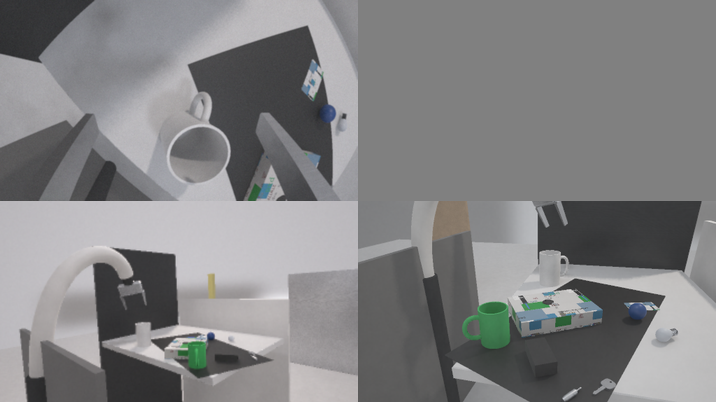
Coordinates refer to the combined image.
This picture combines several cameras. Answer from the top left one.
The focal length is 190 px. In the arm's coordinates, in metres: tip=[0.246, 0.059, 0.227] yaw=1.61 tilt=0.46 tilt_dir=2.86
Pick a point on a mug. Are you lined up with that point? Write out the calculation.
Mug: pixel (194, 145)
Going straight down, the gripper lands at: (159, 101)
Error right in the picture: about 0.060 m
Error up in the picture: about -0.077 m
Picture right, in the arm's axes = (cos(yaw), sin(yaw)) = (cos(1.61), sin(1.61)) = (-0.039, 0.999)
Picture up, in the arm's axes = (-sin(yaw), cos(yaw)) = (-0.999, -0.039)
Move = error right * picture right + error up * picture up = 0.060 * (-0.039, 0.999) + (-0.077) * (-0.999, -0.039) = (0.075, 0.063) m
Goal = tip + move = (0.246, 0.059) + (0.075, 0.063) = (0.321, 0.122) m
Length of the move = sqrt(0.075^2 + 0.063^2) = 0.098 m
Lined up (within 0.02 m)? 0.098 >= 0.02, so no
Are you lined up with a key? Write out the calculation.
Key: pixel (281, 198)
Going straight down, the gripper lands at: (159, 101)
Error right in the picture: about 0.246 m
Error up in the picture: about -0.207 m
Picture right, in the arm's axes = (cos(yaw), sin(yaw)) = (cos(1.61), sin(1.61)) = (-0.039, 0.999)
Picture up, in the arm's axes = (-sin(yaw), cos(yaw)) = (-0.999, -0.039)
Move = error right * picture right + error up * picture up = 0.246 * (-0.039, 0.999) + (-0.207) * (-0.999, -0.039) = (0.197, 0.254) m
Goal = tip + move = (0.246, 0.059) + (0.197, 0.254) = (0.443, 0.313) m
Length of the move = sqrt(0.197^2 + 0.254^2) = 0.321 m
Lined up (within 0.02 m)? 0.321 >= 0.02, so no
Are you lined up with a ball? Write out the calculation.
Ball: pixel (328, 113)
Going straight down, the gripper lands at: (159, 101)
Error right in the picture: about 0.375 m
Error up in the picture: about -0.031 m
Picture right, in the arm's axes = (cos(yaw), sin(yaw)) = (cos(1.61), sin(1.61)) = (-0.039, 0.999)
Picture up, in the arm's axes = (-sin(yaw), cos(yaw)) = (-0.999, -0.039)
Move = error right * picture right + error up * picture up = 0.375 * (-0.039, 0.999) + (-0.031) * (-0.999, -0.039) = (0.016, 0.376) m
Goal = tip + move = (0.246, 0.059) + (0.016, 0.376) = (0.262, 0.435) m
Length of the move = sqrt(0.016^2 + 0.376^2) = 0.376 m
Lined up (within 0.02 m)? 0.376 >= 0.02, so no
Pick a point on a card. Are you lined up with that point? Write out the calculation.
Card: pixel (312, 80)
Going straight down, the gripper lands at: (159, 101)
Error right in the picture: about 0.352 m
Error up in the picture: about 0.044 m
Picture right, in the arm's axes = (cos(yaw), sin(yaw)) = (cos(1.61), sin(1.61)) = (-0.039, 0.999)
Picture up, in the arm's axes = (-sin(yaw), cos(yaw)) = (-0.999, -0.039)
Move = error right * picture right + error up * picture up = 0.352 * (-0.039, 0.999) + 0.044 * (-0.999, -0.039) = (-0.058, 0.350) m
Goal = tip + move = (0.246, 0.059) + (-0.058, 0.350) = (0.188, 0.409) m
Length of the move = sqrt((-0.058)^2 + 0.350^2) = 0.355 m
Lined up (within 0.02 m)? 0.355 >= 0.02, so no
